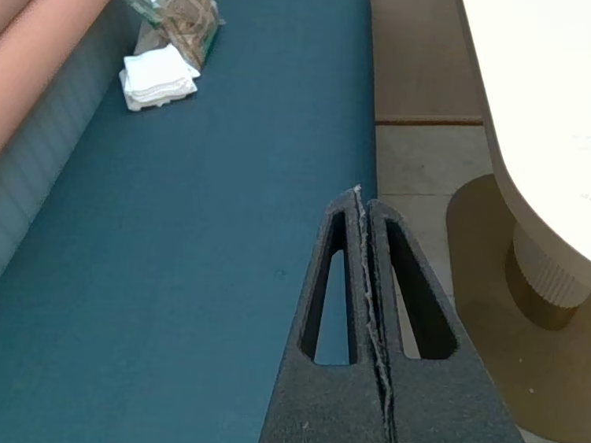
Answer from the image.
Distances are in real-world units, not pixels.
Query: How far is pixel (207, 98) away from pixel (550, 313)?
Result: 87.1 centimeters
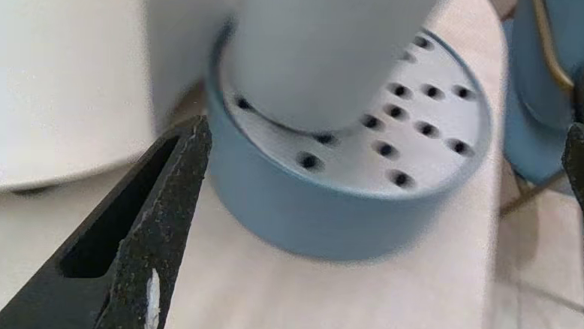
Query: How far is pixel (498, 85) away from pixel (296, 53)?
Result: 22.6 centimeters
